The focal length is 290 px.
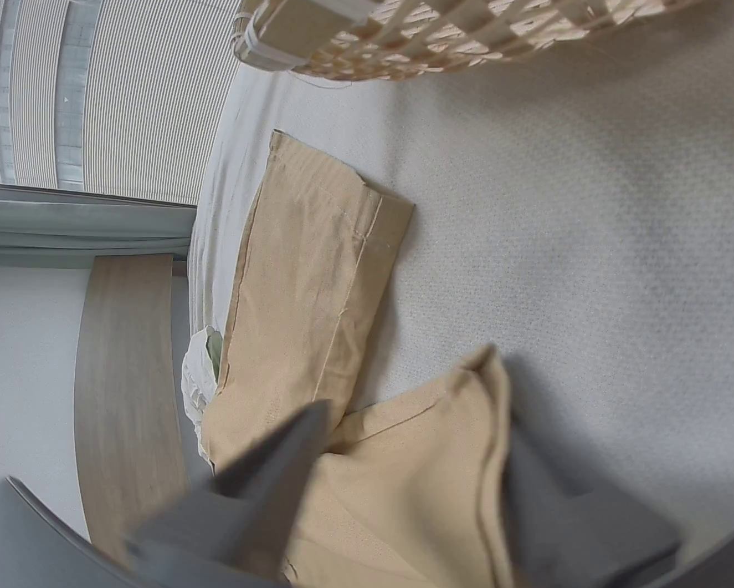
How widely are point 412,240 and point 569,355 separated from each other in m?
0.073

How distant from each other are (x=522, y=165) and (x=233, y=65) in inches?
46.37

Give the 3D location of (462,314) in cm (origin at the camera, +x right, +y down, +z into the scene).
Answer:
(3.4, 0.8, 9.9)

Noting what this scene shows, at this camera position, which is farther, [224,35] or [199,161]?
[199,161]

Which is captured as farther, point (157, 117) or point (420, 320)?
point (157, 117)

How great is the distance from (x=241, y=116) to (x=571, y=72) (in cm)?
56.0

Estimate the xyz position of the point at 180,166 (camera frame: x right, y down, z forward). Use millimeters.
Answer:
(-797, -500, 1025)

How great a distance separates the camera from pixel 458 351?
0.102 metres

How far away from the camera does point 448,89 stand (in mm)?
94

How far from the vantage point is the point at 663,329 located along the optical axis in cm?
4.7

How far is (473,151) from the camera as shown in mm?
89

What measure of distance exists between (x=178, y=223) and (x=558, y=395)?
145.7cm

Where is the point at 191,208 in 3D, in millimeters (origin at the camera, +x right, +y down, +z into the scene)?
(-799, -357, 1161)

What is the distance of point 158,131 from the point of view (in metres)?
0.879

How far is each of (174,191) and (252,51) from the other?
4.536 feet

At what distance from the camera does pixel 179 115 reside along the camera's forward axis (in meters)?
0.864

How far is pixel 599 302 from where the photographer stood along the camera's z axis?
60 millimetres

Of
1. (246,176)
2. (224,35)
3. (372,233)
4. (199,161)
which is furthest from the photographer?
(199,161)

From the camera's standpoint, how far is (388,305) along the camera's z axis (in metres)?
0.131

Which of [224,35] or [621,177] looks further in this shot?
[224,35]

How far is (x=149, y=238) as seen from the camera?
112.0cm

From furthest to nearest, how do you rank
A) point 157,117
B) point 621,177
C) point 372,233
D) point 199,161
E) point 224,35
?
point 199,161, point 157,117, point 224,35, point 372,233, point 621,177

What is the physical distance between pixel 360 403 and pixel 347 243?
0.084 metres
